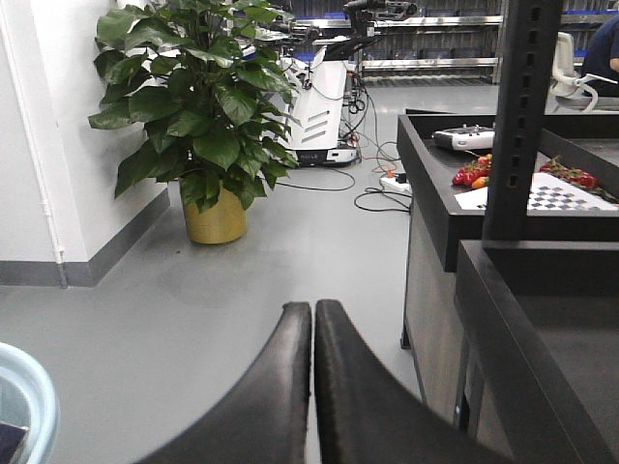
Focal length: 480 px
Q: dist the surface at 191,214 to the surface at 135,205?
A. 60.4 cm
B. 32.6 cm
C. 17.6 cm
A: B
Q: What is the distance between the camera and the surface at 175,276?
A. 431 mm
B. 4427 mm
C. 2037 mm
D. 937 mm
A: C
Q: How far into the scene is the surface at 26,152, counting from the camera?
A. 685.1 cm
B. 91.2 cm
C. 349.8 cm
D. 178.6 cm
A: D
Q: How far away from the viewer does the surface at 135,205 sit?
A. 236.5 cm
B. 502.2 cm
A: A
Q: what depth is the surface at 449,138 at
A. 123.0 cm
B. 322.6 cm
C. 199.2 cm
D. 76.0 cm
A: A
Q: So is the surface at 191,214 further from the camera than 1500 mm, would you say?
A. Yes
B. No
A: A
